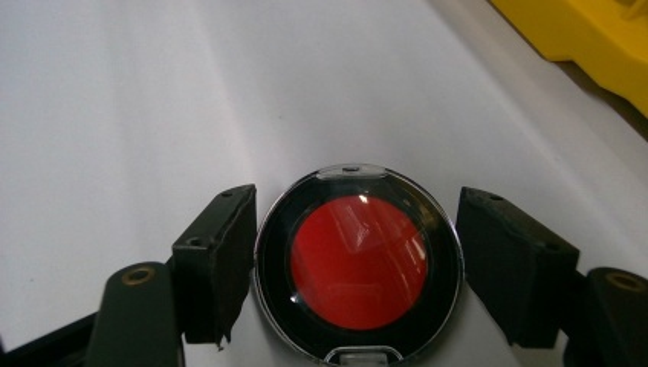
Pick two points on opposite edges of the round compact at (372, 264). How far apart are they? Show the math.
Physical size ≈ 5.0 cm
Endpoints: (255, 264), (460, 264)
Size in the image = 460 - 255 = 205 px
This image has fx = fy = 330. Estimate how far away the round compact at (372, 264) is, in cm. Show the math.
Depth = focal length × physical size / size in the image = 330 × 5.0 / 205 = 8.0 cm
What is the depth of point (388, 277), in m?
0.079
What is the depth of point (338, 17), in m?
0.157
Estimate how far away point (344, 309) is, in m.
0.078
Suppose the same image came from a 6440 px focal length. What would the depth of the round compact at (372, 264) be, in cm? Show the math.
Depth = focal length × physical size / size in the image = 6440 × 5.0 / 205 = 157.1 cm
